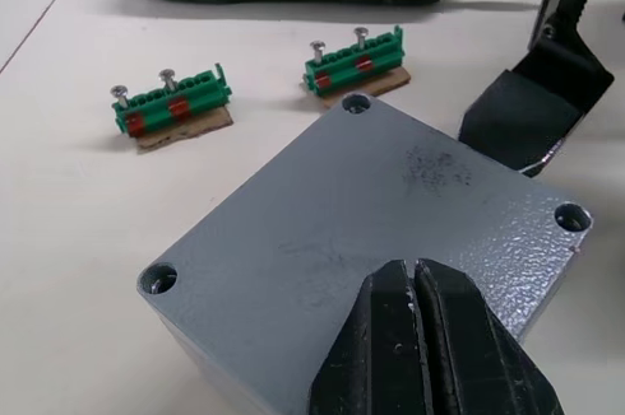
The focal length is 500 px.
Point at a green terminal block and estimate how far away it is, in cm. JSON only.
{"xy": [369, 59], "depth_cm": 23.0}
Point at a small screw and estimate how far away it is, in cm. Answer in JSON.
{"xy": [120, 92], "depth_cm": 20.3}
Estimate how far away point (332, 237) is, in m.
0.115
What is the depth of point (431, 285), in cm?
8.8
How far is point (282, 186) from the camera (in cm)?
12.3
